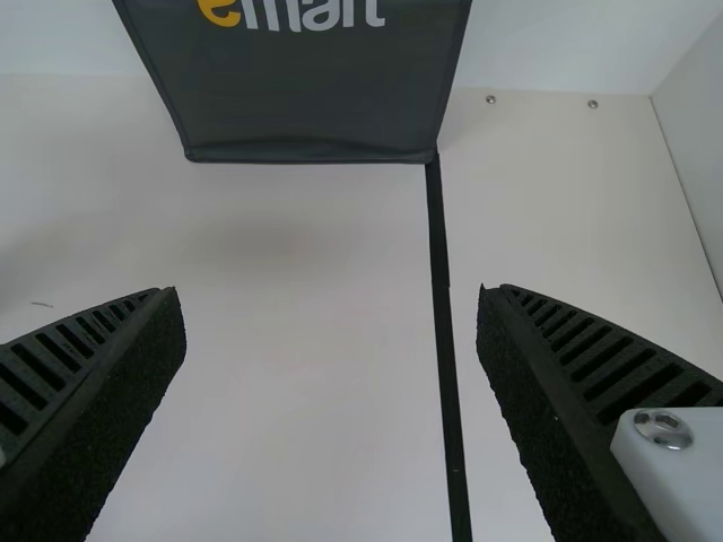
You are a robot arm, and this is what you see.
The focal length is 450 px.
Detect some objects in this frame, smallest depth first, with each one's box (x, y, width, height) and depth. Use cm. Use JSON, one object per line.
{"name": "dark gray shopping bag", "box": [113, 0, 358, 163], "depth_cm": 41.7}
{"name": "black tape strip", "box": [425, 152, 47, 390], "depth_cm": 42.7}

